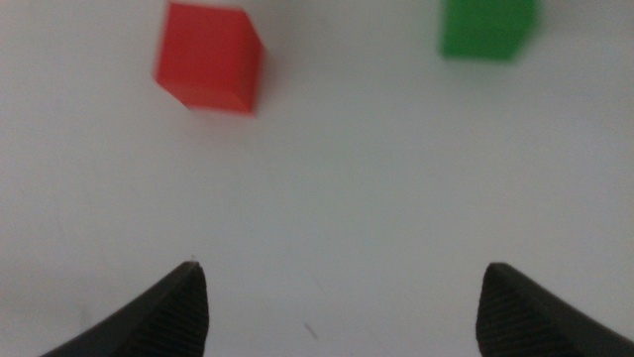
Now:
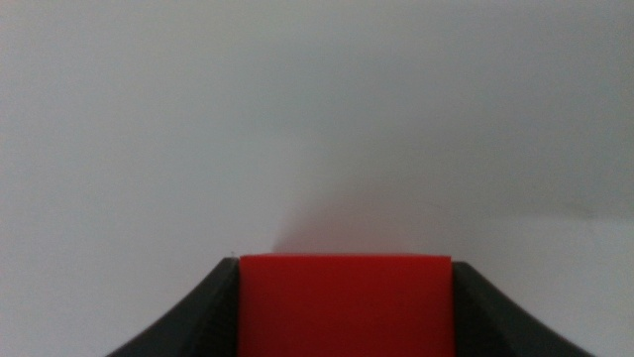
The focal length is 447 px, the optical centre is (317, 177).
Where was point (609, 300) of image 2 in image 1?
[347, 64]
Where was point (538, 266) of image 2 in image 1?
[314, 47]
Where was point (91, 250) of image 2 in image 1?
[114, 31]
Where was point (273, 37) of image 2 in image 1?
out of view
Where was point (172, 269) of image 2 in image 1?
[149, 40]
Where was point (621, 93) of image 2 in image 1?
out of view
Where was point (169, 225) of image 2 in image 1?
[148, 21]
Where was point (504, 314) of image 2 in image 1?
on the gripper
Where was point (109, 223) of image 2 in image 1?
[122, 20]
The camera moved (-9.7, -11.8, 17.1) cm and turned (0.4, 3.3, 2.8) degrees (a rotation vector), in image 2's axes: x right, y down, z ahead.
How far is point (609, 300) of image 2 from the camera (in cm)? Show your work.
Same point in image 1: (347, 64)
Lens distortion: small
Without the rotation = (347, 64) rotated by (-0.4, -3.3, -2.8) degrees = (316, 67)
Disparity in x = 316 - 609 = -293 px
Pixels from centre = 316 - 317 = -1 px
Depth = (focal length * move right - pixels from centre * move ahead) / disparity = (447 * (-9.7) - (-1) * 17.1) / (-293) = (-4335.9 - (-17.1)) / (-293) = -4318.8 / (-293) = 14.7 cm
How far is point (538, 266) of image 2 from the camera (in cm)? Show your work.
Same point in image 1: (314, 47)
Lens distortion: small
Without the rotation = (314, 47) rotated by (-0.4, -3.3, -2.8) degrees = (282, 51)
Disparity in x = 282 - 538 = -256 px
Pixels from centre = 282 - 317 = -35 px
Depth = (focal length * move right - pixels from centre * move ahead) / disparity = (447 * (-9.7) - (-35) * 17.1) / (-256) = (-4335.9 - (-598.5)) / (-256) = -3737.4 / (-256) = 14.6 cm
